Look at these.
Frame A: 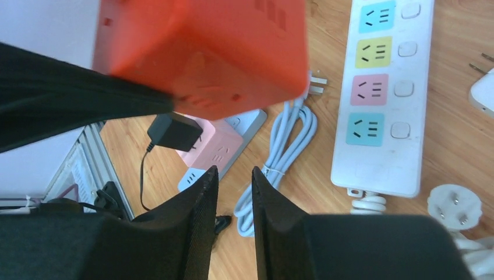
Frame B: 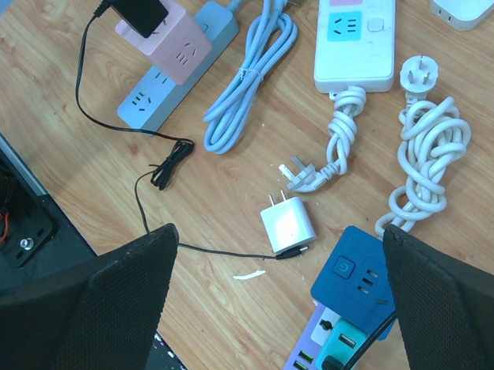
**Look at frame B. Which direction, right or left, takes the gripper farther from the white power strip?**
left

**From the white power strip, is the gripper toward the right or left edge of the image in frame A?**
left

